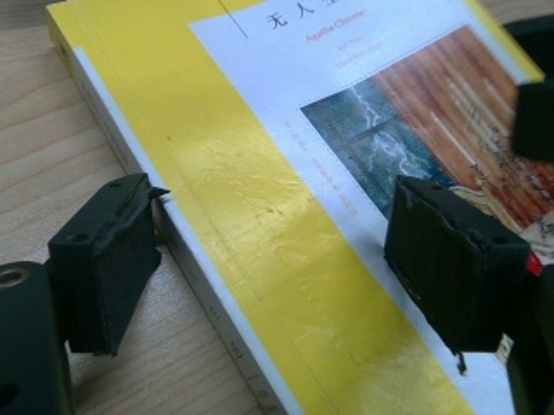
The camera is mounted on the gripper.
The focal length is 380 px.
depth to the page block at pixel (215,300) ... 4 inches.
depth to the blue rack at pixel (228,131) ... No blue rack in view.
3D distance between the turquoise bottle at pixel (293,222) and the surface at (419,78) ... Turquoise bottle not visible.
